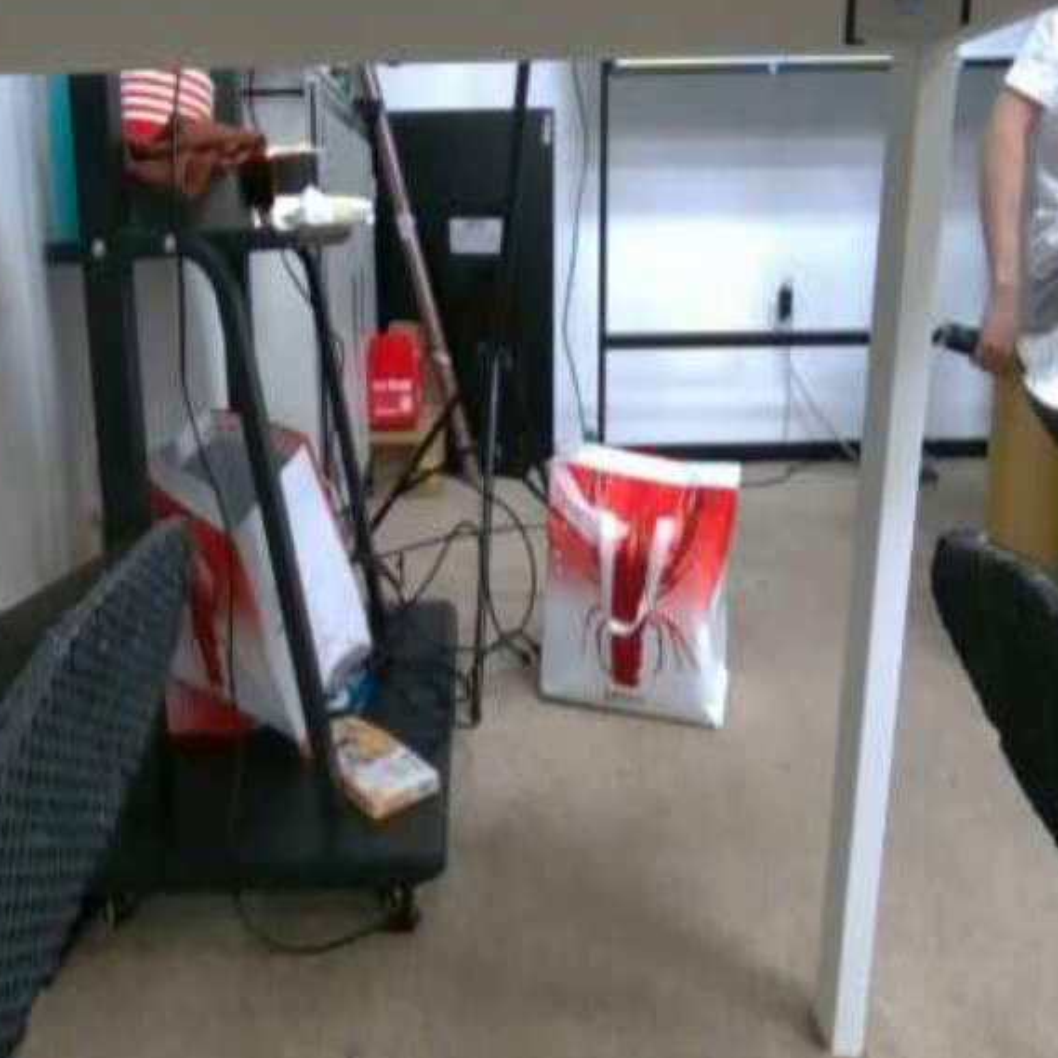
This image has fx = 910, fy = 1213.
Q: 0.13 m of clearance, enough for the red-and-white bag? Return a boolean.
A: False
